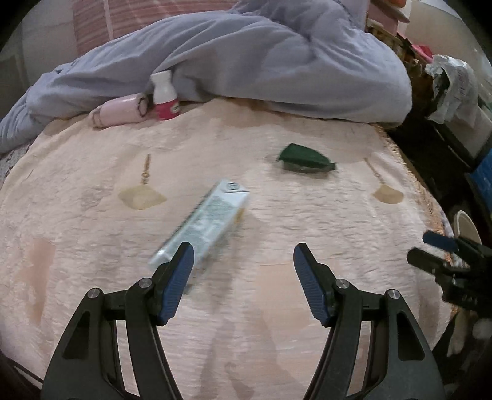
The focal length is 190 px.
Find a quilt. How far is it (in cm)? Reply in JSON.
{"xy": [246, 62], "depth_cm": 26.1}
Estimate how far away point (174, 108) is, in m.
0.326
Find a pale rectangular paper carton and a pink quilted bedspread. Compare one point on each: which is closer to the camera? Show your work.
Pale rectangular paper carton: pixel (206, 222), depth ≈ 16.7 cm
Pink quilted bedspread: pixel (307, 222), depth ≈ 22.7 cm
Depths: 16.7 < 22.7
Closer: pale rectangular paper carton
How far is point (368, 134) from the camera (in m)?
0.304
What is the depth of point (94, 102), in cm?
31.4
